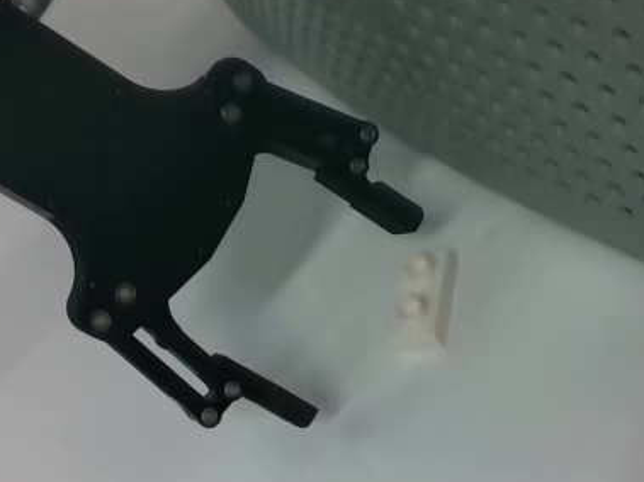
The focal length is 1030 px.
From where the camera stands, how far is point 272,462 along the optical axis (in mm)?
328

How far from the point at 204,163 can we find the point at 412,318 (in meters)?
0.10

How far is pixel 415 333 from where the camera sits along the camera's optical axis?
1.075 feet

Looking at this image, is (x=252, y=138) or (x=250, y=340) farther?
(x=250, y=340)

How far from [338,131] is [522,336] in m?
0.08

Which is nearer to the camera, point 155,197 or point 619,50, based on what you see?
point 619,50

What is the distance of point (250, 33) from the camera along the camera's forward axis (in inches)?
18.16

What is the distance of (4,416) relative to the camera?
40.4 centimetres

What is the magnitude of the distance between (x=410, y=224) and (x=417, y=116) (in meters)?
0.04

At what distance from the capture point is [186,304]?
0.39 meters

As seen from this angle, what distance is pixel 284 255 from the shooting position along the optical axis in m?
0.38

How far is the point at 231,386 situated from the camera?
0.30 metres

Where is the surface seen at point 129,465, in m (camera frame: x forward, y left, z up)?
(0.358, 0.067, -0.079)

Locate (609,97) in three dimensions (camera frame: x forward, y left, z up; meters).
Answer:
(0.225, -0.062, 0.031)

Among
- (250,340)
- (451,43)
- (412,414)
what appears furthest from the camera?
(250,340)

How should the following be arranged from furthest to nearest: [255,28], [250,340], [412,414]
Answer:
[255,28]
[250,340]
[412,414]

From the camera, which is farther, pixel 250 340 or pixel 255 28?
pixel 255 28

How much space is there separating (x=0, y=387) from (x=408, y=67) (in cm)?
22.4

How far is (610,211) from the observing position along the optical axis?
0.27 metres

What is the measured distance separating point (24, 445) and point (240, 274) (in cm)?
10.5

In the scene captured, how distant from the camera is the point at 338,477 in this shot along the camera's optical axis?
1.026ft

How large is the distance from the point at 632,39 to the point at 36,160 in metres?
0.14

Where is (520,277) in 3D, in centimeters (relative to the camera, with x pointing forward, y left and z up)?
(32.0, -6.2, -1.1)
